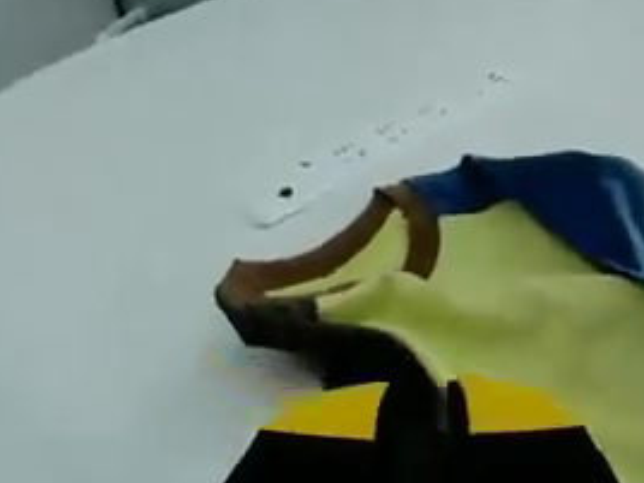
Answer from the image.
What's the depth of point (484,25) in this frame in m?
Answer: 0.527 m
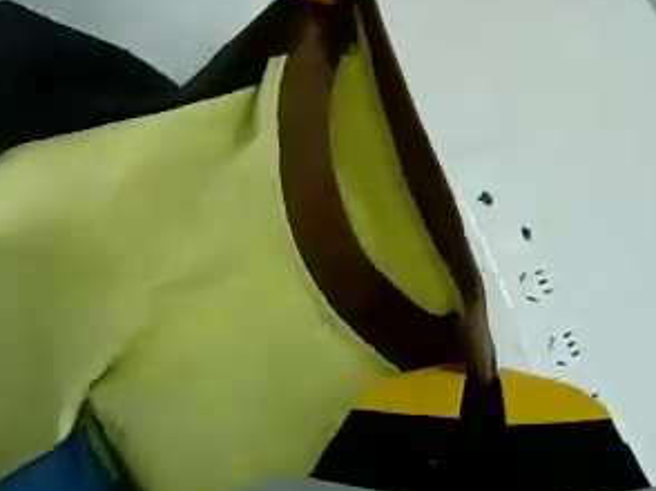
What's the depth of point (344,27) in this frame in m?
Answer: 0.160 m
